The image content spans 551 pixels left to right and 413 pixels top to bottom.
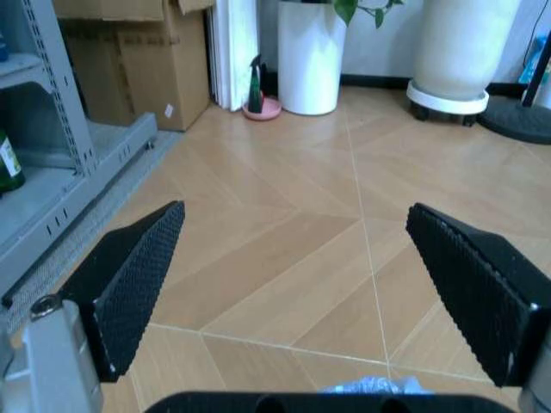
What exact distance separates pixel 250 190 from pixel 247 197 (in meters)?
0.04

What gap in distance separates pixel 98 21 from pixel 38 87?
0.50m

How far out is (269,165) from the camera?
1.14 metres

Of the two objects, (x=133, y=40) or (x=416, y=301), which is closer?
(x=416, y=301)

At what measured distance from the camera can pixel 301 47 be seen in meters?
1.40

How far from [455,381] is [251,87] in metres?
1.25

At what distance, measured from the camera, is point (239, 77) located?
1.51 m

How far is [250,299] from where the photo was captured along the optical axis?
2.229 feet

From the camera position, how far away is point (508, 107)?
148.9 centimetres

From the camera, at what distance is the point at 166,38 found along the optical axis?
118.0cm

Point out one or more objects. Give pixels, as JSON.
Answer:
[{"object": "blue bag", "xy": [372, 385]}]

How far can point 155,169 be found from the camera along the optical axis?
3.653ft

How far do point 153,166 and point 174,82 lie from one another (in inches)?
12.81

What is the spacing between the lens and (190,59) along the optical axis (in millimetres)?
1353

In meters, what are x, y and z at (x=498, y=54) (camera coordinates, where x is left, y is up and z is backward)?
(-1.043, 0.537, -1.292)

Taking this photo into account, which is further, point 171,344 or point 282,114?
point 282,114

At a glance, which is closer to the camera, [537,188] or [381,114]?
[537,188]

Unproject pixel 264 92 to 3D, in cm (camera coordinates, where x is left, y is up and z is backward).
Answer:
(5.9, 56.6, -181.9)
